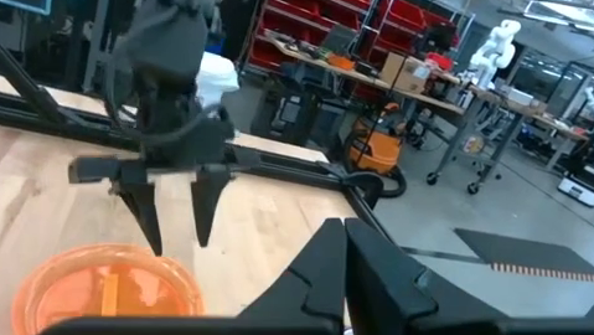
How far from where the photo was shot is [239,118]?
10.836 feet

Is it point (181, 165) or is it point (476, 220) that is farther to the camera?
point (476, 220)

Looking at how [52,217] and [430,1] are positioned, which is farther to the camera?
[430,1]

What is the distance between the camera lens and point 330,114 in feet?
10.288

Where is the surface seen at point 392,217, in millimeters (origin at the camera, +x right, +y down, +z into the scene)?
(692, 363, 2901)

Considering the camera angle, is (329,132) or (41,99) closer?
(41,99)

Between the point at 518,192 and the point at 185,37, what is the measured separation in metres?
5.110

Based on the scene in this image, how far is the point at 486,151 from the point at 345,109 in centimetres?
211.4

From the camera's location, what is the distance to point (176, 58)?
329mm

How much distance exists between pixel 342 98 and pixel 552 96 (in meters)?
3.625

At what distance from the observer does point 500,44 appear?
3310mm

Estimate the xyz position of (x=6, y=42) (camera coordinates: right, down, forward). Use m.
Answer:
(-1.676, -0.720, 2.312)

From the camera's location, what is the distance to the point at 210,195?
410 millimetres

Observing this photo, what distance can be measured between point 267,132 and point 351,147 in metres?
0.711

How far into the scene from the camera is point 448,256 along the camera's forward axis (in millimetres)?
2653

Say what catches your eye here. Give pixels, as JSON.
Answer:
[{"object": "small see-through orange plate", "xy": [107, 293]}]

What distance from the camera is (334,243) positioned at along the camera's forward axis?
8.7 cm

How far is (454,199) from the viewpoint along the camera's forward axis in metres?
3.706
